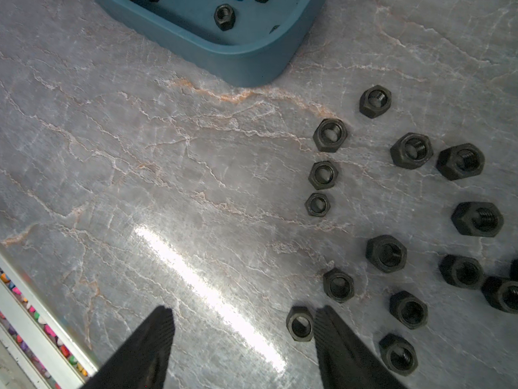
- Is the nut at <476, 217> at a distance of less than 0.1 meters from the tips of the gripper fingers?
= Nope
